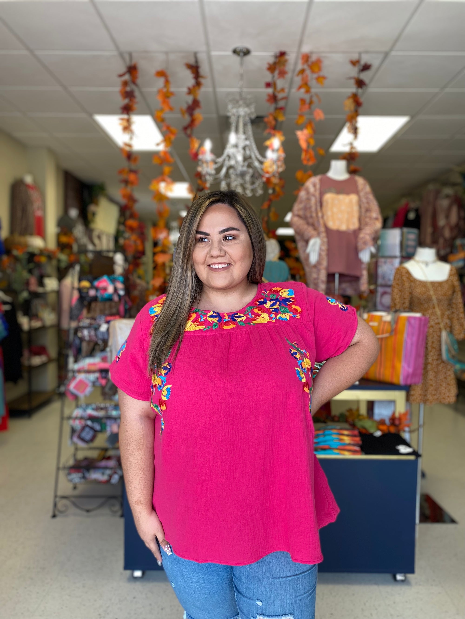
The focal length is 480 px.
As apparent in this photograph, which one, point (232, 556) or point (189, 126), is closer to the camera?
point (232, 556)

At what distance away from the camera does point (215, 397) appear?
1100mm

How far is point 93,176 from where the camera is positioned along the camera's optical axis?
7180 millimetres

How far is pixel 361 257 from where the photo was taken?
3.30 meters

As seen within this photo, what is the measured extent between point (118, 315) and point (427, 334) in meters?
2.05

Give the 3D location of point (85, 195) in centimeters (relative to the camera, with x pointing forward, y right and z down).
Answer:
(743, -229, -177)

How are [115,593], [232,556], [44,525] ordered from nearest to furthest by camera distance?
[232,556] → [115,593] → [44,525]

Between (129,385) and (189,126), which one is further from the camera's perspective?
(189,126)

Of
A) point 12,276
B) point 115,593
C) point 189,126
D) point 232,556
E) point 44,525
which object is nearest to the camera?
point 232,556

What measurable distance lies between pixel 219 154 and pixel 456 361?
4260 mm

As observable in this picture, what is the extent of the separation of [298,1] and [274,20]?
0.24 m

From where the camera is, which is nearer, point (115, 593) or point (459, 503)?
point (115, 593)

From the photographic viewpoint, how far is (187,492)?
1.14m

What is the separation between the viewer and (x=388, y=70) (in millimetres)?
3725

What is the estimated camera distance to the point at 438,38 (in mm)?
3219

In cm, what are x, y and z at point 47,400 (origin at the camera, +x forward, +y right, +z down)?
(549, -213, 104)

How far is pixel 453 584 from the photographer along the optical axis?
2.27 m

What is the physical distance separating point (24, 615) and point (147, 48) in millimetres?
3465

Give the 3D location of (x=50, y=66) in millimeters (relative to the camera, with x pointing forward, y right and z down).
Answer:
(3645, -1389, -1859)

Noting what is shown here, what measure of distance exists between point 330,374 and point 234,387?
1.38 feet

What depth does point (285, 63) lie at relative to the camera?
135 inches

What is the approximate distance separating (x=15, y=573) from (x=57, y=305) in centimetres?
405

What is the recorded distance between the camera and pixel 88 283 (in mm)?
2920
